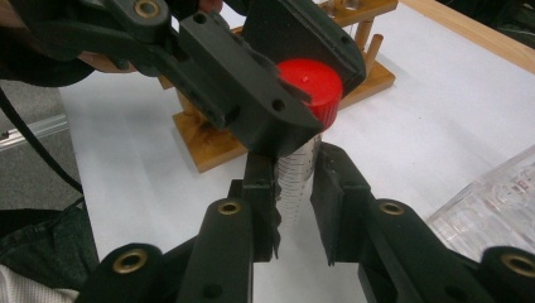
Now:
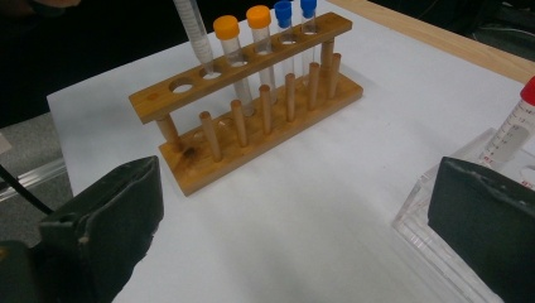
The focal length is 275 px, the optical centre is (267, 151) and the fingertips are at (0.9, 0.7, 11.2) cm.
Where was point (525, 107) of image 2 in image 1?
out of view
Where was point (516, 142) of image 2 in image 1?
out of view
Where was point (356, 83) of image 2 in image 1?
[388, 71]
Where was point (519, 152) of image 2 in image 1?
out of view
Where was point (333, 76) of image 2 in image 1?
[370, 59]
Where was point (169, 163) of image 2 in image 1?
[184, 135]
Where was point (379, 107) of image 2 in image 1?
[410, 99]
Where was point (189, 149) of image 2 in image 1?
[206, 123]
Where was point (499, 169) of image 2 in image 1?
out of view
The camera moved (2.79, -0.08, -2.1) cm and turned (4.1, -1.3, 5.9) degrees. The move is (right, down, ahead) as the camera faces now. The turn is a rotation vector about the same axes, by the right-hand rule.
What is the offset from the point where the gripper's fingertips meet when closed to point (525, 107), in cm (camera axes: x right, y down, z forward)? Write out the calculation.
In image 1: out of view, so can't triangulate
Estimated depth ≈ 15.8 cm
Right of the camera ≈ 15.0 cm
Down from the camera ≈ -2.5 cm
From the fingertips = (right, down, depth) - fingertips = (15.0, -2.5, 15.8) - (0.9, 0.7, 11.2) = (14.1, -3.2, 4.6) cm
Between the fingers? no
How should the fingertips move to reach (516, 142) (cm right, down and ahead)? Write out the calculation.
In image 1: out of view, so can't triangulate
Estimated depth ≈ 17.3 cm
Right of the camera ≈ 15.9 cm
Down from the camera ≈ -0.6 cm
From the fingertips = (right, down, depth) - fingertips = (15.9, -0.6, 17.3) - (0.9, 0.7, 11.2) = (15.0, -1.3, 6.1) cm
Between the fingers? no
